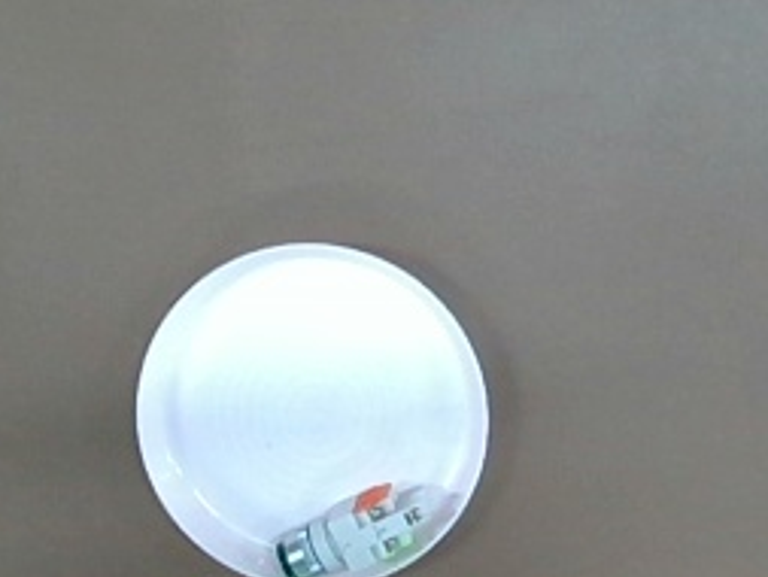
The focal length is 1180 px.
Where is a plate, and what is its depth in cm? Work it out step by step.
Pixel: (311, 387)
Endpoints: (137, 387), (487, 446)
Apparent size = sqrt((487 - 137)**2 + (446 - 387)**2) = 355 px
Physical size ~ 18.6 cm
Distance from the camera = focal length * physical size / apparent size = 1180 * 18.6 / 355 = 61.8 cm
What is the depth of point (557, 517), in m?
0.64
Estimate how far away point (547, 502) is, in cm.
63.9
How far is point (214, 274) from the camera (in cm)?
60.2
